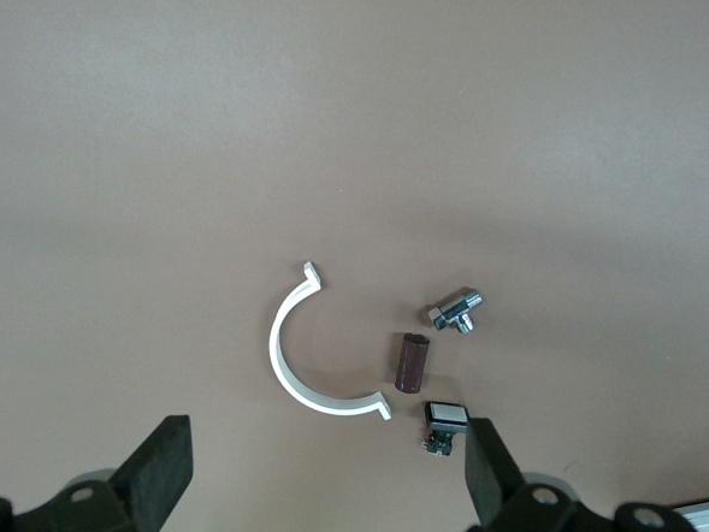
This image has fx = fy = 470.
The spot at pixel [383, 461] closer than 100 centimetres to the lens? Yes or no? yes
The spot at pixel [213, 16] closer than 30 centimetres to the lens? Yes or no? no
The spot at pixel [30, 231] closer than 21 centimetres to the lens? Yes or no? no
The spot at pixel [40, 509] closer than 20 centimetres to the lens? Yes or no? yes
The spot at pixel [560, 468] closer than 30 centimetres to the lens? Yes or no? no
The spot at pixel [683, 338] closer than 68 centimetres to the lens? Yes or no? yes
